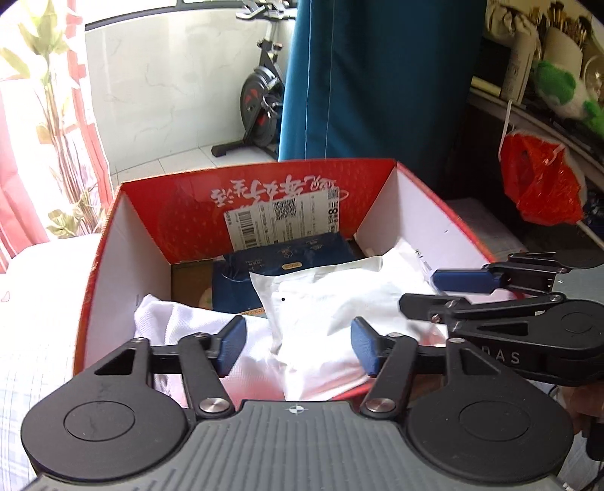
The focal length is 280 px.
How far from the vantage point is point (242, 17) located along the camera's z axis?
3.138 feet

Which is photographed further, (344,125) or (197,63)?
(197,63)

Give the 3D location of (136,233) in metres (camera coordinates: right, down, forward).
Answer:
(-0.157, -0.021, 0.243)

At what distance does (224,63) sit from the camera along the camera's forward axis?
5.012 feet

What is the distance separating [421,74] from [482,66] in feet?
0.812

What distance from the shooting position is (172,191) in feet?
0.836

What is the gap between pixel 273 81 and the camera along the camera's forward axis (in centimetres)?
130.1

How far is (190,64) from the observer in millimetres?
1422

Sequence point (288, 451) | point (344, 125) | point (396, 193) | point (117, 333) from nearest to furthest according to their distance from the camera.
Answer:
1. point (288, 451)
2. point (117, 333)
3. point (396, 193)
4. point (344, 125)

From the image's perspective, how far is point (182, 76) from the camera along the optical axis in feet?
4.759

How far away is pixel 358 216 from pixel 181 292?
230mm

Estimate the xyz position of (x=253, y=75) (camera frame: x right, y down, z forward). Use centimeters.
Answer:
(-26.2, -107.0, 142.0)

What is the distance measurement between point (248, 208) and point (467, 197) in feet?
1.693

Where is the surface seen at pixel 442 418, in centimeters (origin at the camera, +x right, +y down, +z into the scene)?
(3.3, 3.7, 5.0)

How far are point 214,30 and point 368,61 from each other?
1694 millimetres

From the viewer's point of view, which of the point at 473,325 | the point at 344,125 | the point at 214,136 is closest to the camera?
the point at 473,325

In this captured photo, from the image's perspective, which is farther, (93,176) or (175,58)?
(175,58)

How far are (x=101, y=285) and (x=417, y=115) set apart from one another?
0.443 metres

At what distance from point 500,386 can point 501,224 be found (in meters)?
0.574

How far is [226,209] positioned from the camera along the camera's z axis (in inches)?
11.32

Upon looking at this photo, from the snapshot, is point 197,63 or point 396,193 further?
point 197,63

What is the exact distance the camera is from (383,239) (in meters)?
0.318

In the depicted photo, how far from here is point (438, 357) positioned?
0.086m
